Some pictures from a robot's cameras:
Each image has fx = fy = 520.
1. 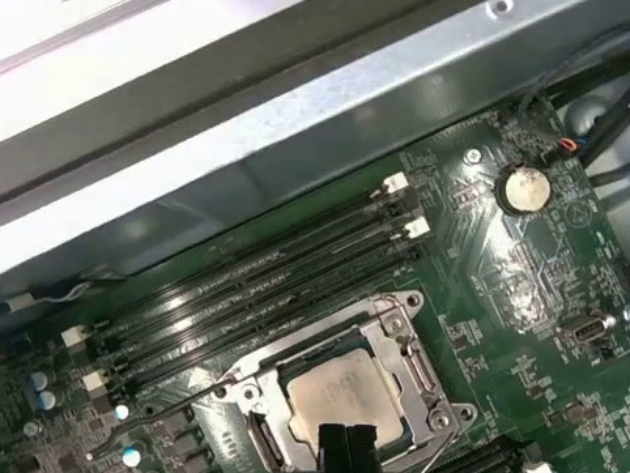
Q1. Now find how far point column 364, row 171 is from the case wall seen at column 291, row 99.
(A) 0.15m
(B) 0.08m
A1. A

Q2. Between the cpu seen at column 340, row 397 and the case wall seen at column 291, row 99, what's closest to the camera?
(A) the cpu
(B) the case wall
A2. B

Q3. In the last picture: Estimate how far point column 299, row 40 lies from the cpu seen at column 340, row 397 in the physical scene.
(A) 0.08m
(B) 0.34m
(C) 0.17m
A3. C

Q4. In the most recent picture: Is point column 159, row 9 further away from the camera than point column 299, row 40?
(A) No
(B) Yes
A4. B

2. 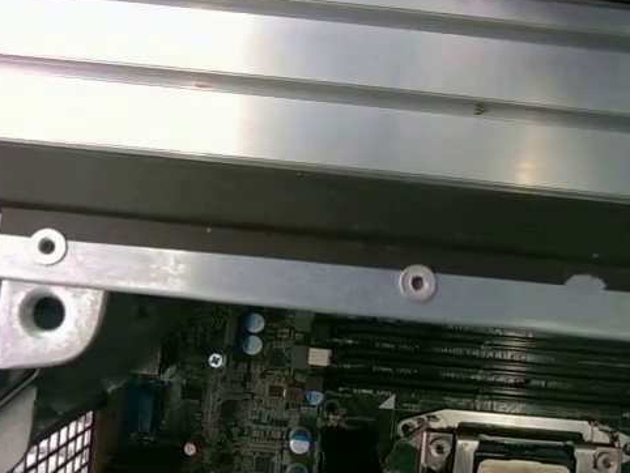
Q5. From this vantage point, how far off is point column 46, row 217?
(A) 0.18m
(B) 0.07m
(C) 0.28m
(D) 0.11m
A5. B

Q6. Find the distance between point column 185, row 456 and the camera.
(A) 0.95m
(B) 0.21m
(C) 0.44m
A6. B

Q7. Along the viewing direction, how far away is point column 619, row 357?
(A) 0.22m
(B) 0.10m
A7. A

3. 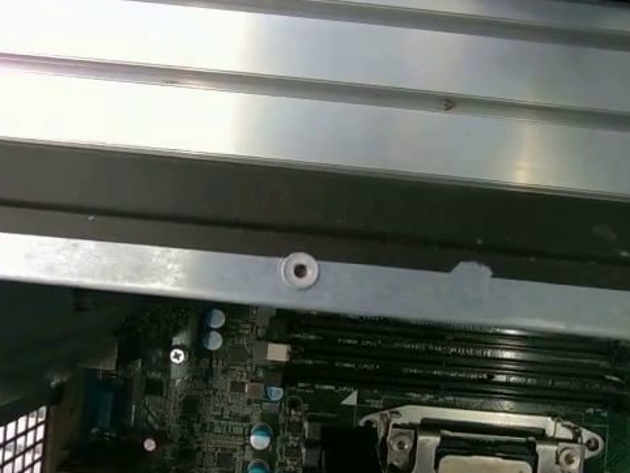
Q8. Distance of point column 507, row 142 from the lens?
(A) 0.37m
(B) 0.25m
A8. B

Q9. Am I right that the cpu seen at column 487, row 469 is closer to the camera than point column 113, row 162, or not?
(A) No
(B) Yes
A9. A

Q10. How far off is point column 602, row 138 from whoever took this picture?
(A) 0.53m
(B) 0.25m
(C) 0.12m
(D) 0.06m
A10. B

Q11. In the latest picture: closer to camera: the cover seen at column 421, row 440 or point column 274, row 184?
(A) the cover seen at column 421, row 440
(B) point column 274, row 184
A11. B

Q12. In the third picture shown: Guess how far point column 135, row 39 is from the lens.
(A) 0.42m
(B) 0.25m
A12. B

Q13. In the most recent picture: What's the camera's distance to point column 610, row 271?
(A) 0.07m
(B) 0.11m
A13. A

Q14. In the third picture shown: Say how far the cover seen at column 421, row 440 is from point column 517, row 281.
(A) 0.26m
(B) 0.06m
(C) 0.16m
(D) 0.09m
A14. C

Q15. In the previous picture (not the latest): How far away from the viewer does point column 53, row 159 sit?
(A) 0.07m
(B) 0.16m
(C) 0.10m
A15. A

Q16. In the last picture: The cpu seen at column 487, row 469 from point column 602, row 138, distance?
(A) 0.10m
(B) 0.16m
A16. B

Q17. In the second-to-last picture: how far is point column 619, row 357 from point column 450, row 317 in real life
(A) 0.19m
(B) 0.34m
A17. A

